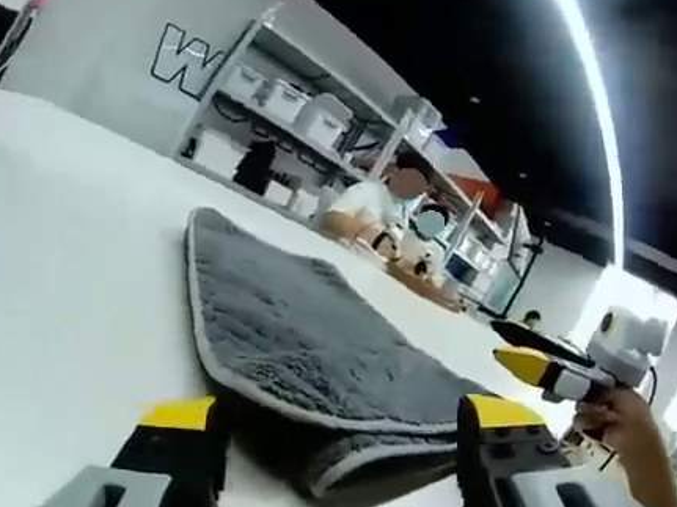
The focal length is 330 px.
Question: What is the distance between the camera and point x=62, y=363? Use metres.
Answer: The camera sees point x=62, y=363 at a depth of 0.091 m.

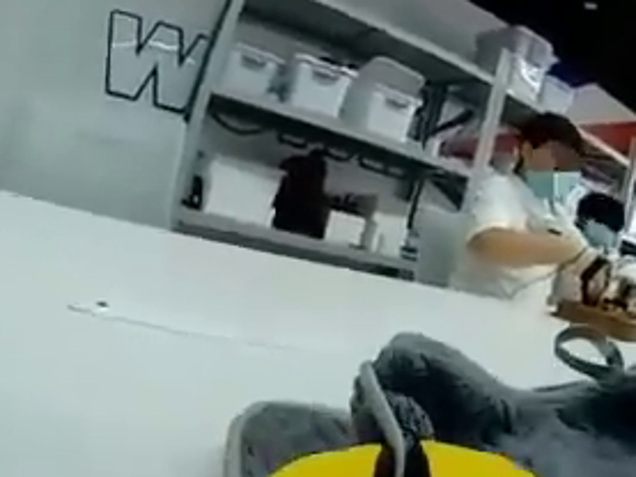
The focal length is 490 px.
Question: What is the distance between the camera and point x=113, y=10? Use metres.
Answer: The camera sees point x=113, y=10 at a depth of 2.300 m.

